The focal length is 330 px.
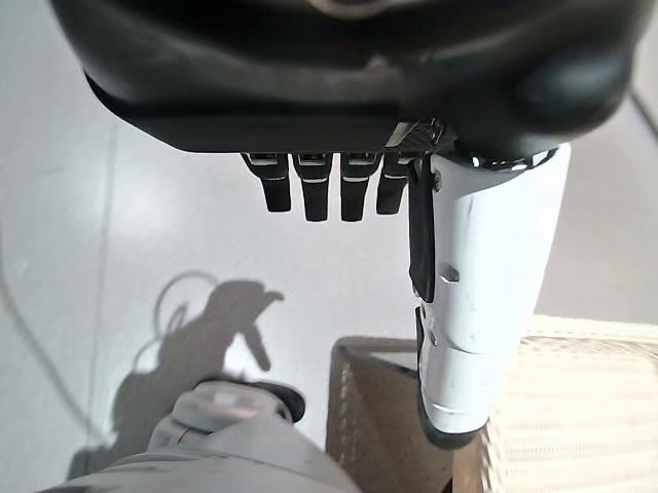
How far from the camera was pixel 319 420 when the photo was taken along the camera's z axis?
547mm

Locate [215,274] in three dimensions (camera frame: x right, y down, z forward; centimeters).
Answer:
(-20.9, 5.9, 57.0)

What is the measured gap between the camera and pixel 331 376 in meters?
0.57

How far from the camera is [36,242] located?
508mm

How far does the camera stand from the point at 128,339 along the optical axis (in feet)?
1.65

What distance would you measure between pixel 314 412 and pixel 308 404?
15 millimetres

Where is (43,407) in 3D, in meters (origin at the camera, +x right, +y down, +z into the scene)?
(-0.400, 0.227, 0.452)

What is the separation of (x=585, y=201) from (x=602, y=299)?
232 millimetres

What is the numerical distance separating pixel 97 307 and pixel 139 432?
0.632 ft

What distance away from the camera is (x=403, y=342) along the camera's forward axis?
0.63 meters

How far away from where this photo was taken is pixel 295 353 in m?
0.57

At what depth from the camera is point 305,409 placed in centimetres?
54.6

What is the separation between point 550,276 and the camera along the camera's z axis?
72.5 centimetres

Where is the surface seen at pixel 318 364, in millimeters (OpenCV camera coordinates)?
(-34, 213, 574)

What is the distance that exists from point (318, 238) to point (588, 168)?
709mm

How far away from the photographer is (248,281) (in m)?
0.58

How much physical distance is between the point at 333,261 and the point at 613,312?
2.107 ft

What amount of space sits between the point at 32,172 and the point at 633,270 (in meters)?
1.23
